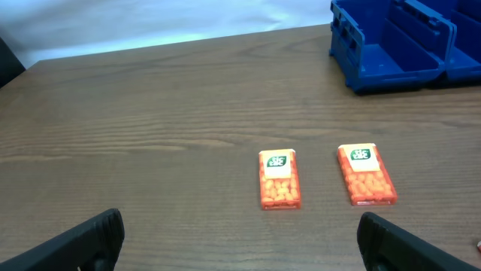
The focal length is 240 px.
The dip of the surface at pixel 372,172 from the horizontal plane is 3 degrees.
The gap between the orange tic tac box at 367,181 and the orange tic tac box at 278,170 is 4.2 cm.
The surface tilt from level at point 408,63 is 88 degrees.
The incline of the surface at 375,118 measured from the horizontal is 0 degrees.
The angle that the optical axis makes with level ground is 43 degrees.
